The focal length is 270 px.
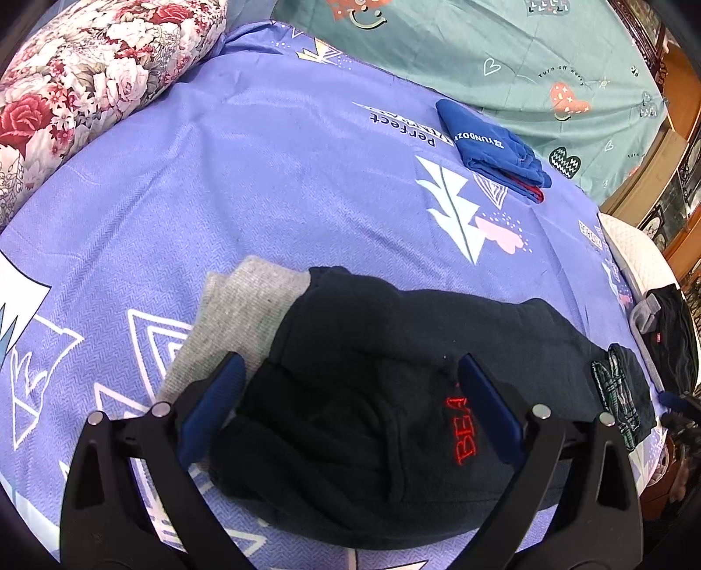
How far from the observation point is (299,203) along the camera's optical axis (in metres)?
0.21

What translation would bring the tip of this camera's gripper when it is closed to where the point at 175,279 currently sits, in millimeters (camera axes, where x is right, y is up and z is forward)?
(-105, 35, 8)

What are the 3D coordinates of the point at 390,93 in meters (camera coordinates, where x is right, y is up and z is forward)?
(0.068, 0.318, 0.380)

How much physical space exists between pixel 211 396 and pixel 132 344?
0.08m

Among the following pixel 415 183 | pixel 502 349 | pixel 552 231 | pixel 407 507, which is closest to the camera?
pixel 407 507

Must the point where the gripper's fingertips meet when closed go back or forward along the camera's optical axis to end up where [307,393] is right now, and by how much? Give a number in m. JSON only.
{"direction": "back", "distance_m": 0.027}

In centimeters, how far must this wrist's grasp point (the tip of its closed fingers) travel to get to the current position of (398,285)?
7.6

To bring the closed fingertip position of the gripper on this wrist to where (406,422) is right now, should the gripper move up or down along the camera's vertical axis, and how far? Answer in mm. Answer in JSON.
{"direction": "down", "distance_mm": 27}

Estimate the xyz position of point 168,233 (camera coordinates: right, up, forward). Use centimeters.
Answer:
(-12.4, 3.1, 15.2)

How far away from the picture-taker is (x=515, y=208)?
35.8cm

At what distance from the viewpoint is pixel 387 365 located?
4.53 inches

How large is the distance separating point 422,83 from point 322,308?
23.18 inches

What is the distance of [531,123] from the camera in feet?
1.63

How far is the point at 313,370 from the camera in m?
0.11

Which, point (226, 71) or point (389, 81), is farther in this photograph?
point (389, 81)

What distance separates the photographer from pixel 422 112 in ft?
1.32

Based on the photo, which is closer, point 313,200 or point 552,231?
point 313,200

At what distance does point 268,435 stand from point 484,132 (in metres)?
0.48

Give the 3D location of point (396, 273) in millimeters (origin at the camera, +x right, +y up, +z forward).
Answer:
(34, 5, 198)

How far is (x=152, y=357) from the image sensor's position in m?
0.11

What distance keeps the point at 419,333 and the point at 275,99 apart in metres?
0.32

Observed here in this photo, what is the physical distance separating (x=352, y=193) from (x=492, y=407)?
20.4 centimetres

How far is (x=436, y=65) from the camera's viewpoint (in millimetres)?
426

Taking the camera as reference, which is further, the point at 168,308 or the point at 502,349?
the point at 502,349

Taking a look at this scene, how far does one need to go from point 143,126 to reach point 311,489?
34.9 cm

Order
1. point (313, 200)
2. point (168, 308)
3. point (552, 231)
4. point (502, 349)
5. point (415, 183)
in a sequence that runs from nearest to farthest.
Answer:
1. point (168, 308)
2. point (502, 349)
3. point (313, 200)
4. point (415, 183)
5. point (552, 231)

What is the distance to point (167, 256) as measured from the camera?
14.3cm
